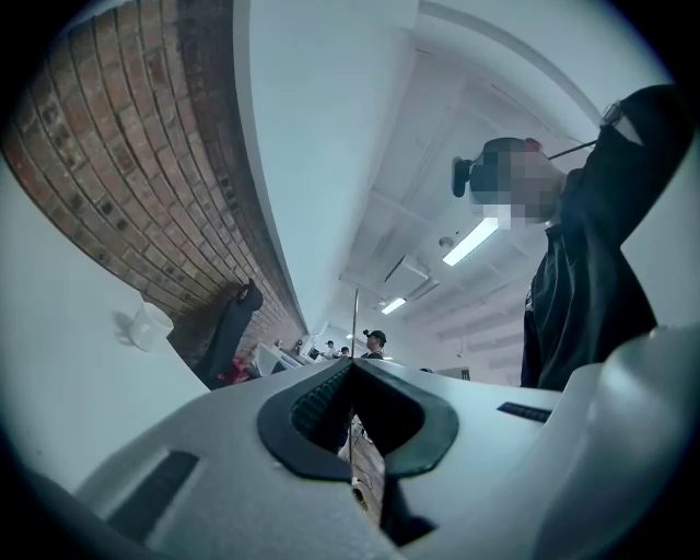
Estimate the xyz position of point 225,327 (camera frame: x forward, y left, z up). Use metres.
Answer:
(0.732, 0.648, -0.265)

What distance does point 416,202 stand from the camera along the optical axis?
6.855 ft

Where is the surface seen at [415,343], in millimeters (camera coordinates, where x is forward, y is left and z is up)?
(4954, -2136, -2172)

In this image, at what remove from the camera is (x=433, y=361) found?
15.267ft

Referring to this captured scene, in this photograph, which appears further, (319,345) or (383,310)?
(319,345)

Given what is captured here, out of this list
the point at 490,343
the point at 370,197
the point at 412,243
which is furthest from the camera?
the point at 490,343

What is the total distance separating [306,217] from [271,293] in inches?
33.90

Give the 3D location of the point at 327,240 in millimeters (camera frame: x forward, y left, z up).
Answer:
(1778, 238, 410)

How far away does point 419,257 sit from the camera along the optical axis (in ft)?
9.311

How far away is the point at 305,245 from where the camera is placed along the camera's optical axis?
1348 mm

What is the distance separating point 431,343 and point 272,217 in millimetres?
5813

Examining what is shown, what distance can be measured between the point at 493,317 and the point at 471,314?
54.5 centimetres

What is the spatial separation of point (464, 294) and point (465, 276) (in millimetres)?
609

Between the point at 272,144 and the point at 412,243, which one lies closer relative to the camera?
the point at 272,144

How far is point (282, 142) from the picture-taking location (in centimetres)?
54.3

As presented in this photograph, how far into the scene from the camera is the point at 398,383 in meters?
0.072

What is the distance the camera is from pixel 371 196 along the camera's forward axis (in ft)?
7.544

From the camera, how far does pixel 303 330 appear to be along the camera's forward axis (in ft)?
13.162

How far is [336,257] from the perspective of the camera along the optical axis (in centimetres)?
263.3

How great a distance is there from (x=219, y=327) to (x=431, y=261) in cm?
302.5

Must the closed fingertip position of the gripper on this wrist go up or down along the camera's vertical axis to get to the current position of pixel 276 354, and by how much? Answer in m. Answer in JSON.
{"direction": "down", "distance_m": 0.877}

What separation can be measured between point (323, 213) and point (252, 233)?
62.0 cm

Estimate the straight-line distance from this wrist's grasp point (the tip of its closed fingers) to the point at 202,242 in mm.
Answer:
866

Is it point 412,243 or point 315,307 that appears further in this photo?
point 315,307

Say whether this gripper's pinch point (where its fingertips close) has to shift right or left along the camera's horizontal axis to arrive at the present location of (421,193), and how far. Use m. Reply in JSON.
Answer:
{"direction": "right", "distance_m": 0.948}

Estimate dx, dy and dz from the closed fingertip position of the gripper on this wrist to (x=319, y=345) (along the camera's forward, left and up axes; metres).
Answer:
(5.056, 0.974, -2.180)

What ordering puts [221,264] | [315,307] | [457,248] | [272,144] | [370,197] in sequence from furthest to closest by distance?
[315,307] → [370,197] → [457,248] → [221,264] → [272,144]
